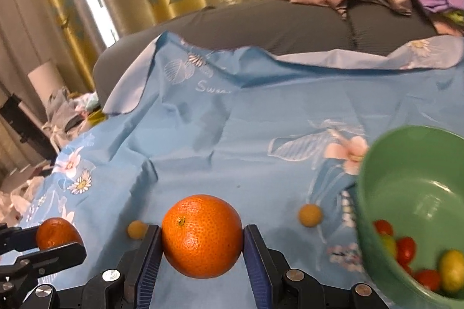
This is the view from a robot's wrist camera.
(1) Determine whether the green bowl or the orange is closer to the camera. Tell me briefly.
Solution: The orange is closer to the camera.
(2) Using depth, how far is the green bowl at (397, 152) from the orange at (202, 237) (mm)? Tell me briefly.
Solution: Best guess: 242 mm.
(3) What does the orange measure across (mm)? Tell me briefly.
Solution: Approximately 40 mm.
